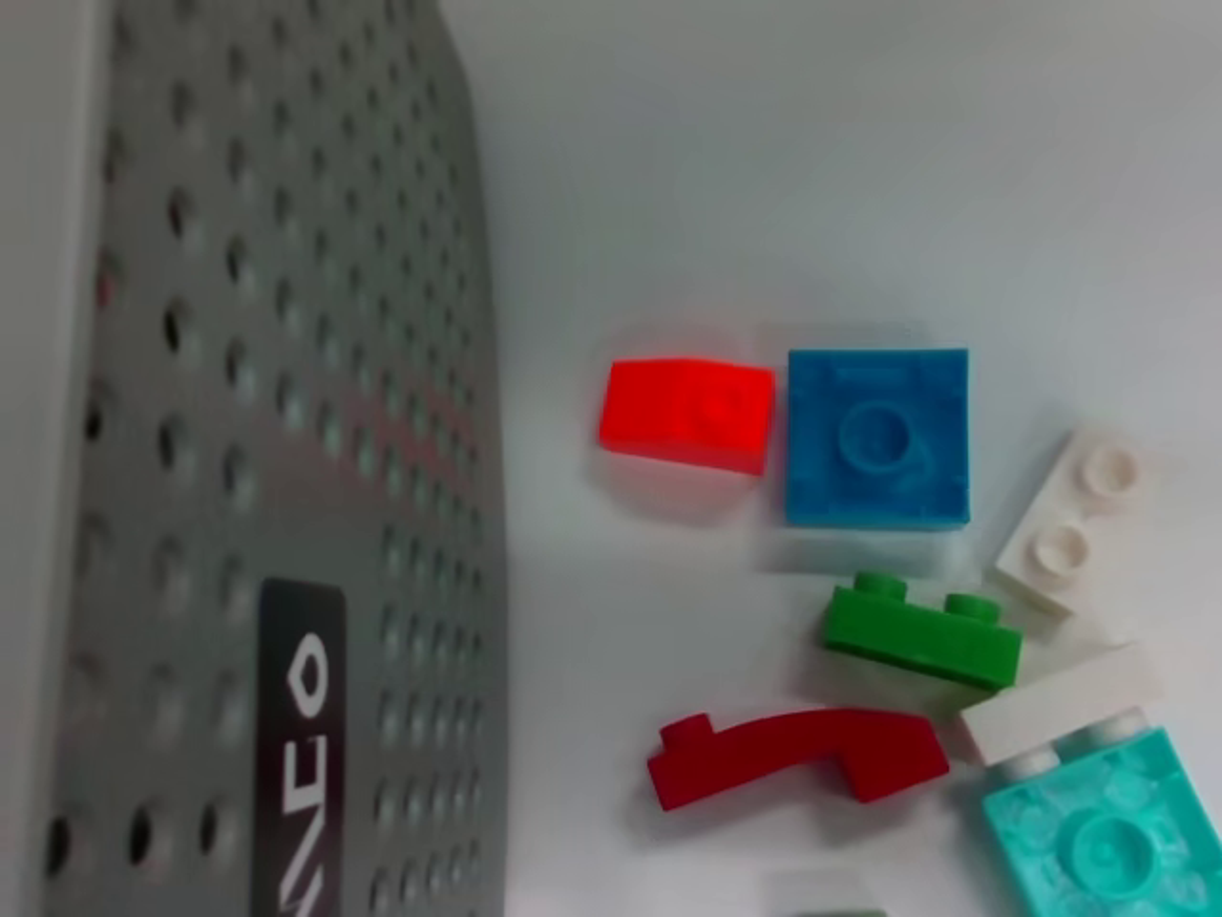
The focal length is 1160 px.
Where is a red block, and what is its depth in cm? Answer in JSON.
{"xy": [688, 411], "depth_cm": 21.1}
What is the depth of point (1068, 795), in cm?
19.2
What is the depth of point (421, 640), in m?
0.16
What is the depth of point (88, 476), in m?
0.08
